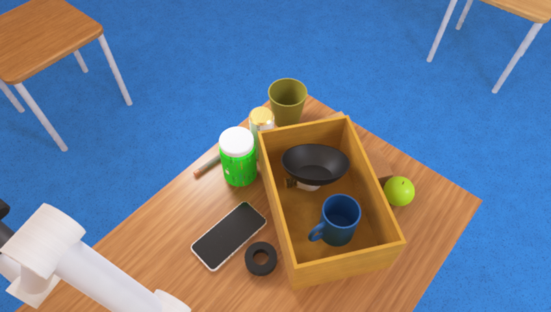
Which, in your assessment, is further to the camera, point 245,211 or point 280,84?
point 280,84

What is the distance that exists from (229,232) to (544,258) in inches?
55.25

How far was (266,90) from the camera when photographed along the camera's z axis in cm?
208.8

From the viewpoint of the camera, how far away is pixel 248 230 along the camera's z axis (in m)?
0.81

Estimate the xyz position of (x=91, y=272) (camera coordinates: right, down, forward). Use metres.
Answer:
(-0.211, 0.134, 0.452)

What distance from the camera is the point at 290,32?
7.776ft

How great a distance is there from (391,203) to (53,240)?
2.084ft

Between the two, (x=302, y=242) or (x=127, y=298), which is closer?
(x=127, y=298)

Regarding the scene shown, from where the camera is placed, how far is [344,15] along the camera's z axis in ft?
8.10

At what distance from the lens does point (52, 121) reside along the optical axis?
1.95m

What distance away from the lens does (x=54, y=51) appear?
1.57 meters

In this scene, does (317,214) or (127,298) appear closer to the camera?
(127,298)

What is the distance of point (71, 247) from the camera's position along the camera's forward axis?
1.441 ft

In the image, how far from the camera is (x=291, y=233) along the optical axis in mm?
814

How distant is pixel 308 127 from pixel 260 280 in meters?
0.33

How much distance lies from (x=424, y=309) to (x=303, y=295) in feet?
2.98

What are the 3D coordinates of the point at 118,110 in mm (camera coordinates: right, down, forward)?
(-797, -229, 1997)

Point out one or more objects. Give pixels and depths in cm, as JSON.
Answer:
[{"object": "bowl", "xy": [315, 164], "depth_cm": 85.1}, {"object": "phone", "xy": [228, 236], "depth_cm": 80.3}, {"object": "mug", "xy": [339, 216], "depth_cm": 83.2}]
